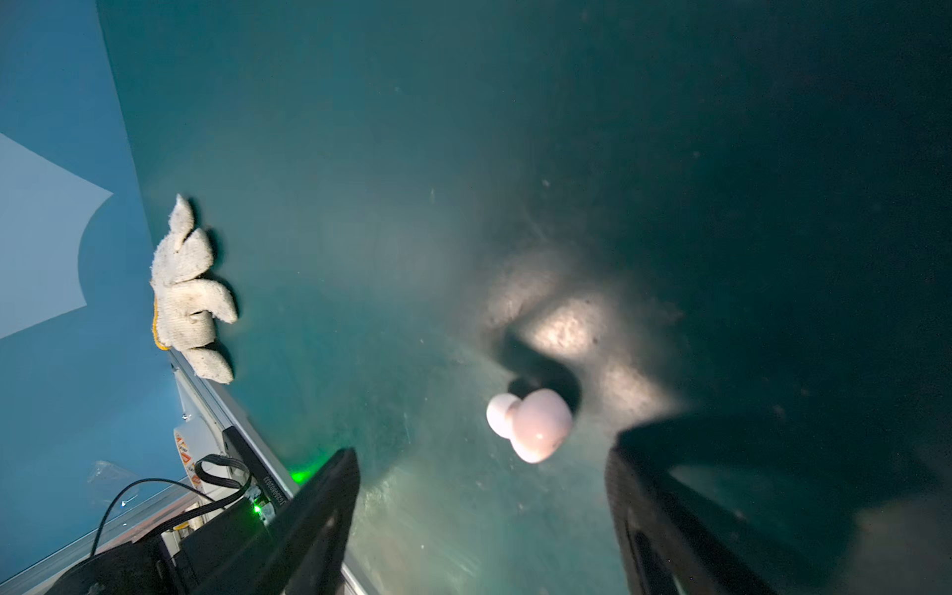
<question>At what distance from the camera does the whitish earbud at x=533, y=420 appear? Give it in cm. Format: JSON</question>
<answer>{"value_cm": 9.5}</answer>
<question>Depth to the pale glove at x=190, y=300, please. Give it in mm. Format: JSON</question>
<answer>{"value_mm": 286}</answer>
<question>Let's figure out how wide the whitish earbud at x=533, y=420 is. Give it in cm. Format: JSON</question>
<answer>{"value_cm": 2.3}</answer>
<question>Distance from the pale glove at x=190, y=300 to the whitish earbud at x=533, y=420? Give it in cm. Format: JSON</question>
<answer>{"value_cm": 32.7}</answer>
